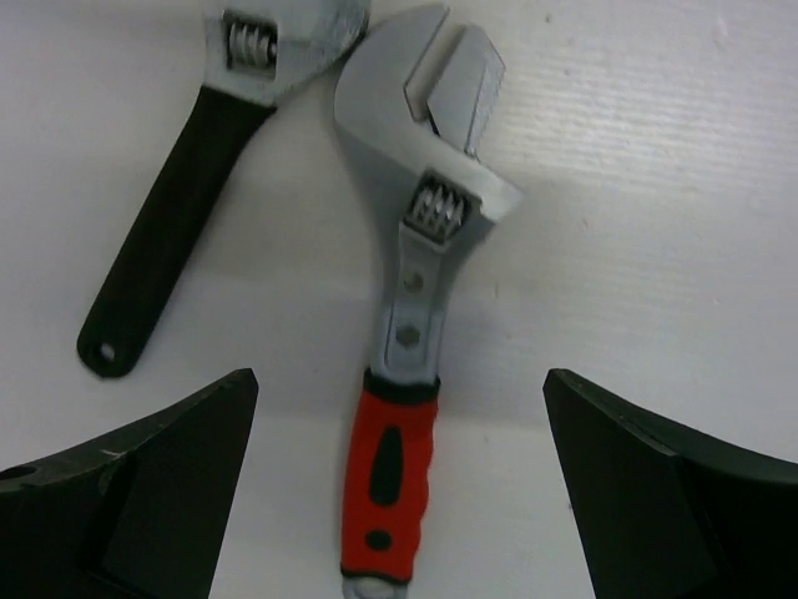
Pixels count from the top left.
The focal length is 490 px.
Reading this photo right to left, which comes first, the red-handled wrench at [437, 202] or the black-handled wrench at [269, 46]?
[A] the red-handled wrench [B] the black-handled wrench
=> [A] the red-handled wrench
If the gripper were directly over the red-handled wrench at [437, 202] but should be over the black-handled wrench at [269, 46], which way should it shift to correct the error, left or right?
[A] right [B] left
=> [B] left
